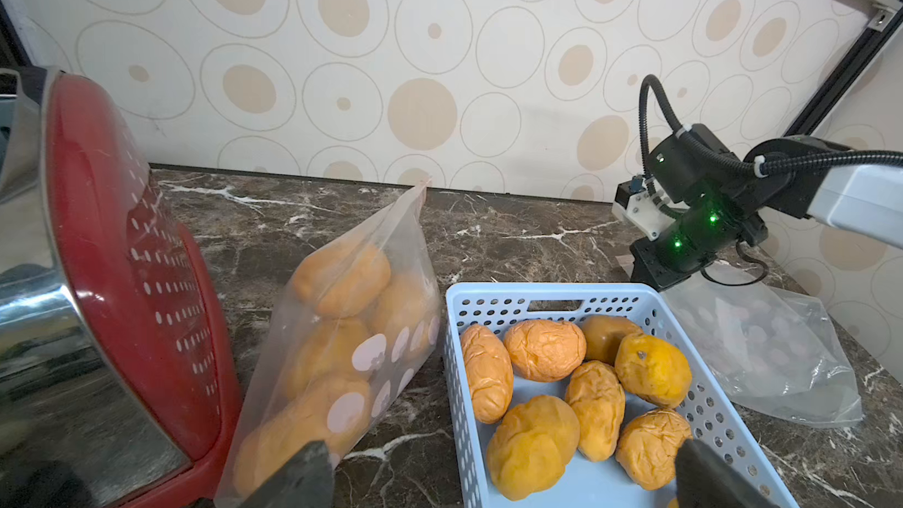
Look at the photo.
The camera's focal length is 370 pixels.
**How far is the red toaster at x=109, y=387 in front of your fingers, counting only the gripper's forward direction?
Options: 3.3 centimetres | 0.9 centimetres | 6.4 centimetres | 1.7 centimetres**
6.4 centimetres

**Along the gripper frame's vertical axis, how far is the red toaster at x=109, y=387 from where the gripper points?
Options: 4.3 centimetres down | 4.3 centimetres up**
4.3 centimetres down

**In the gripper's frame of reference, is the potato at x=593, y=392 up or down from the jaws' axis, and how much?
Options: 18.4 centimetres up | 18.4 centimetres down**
18.4 centimetres down

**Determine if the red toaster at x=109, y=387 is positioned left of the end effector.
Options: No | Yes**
Yes

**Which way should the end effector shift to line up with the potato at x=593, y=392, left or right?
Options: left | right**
right

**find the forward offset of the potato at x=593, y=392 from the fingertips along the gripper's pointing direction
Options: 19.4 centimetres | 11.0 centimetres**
19.4 centimetres

